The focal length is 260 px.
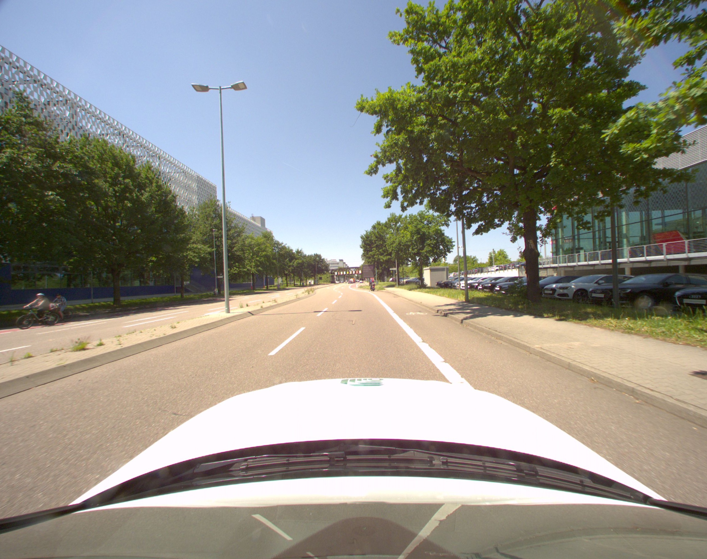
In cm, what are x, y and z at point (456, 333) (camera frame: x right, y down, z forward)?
(264, 149, 713)

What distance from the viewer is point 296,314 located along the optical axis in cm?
1222

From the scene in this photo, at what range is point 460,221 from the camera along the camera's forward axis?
1395cm

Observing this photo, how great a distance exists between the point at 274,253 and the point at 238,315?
2193 inches

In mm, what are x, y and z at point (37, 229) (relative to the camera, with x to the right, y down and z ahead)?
(-21284, -3140, 17549)

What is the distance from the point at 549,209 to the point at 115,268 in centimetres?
3656

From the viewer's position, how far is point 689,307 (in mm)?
6770

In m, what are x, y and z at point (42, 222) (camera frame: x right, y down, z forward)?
(-21.59, -3.73, 18.11)

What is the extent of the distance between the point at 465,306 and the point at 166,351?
1108cm

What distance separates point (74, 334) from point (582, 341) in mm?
15960

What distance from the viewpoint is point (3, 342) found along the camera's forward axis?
31.3 feet

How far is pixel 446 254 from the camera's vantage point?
28021 mm

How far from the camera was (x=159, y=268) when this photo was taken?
3752 centimetres

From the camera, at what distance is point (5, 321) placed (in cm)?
1864

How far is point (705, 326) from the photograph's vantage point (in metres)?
5.52

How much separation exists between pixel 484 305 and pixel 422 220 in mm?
19950

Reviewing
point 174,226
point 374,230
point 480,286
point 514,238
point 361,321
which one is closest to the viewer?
point 361,321

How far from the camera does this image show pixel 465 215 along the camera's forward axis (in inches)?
530

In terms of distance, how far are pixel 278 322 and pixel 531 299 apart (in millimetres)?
10096

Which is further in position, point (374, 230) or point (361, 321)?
point (374, 230)

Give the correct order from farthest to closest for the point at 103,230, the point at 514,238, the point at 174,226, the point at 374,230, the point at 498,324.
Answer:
1. the point at 374,230
2. the point at 174,226
3. the point at 103,230
4. the point at 514,238
5. the point at 498,324

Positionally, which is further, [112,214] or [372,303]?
[112,214]

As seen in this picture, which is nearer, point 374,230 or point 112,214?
point 112,214
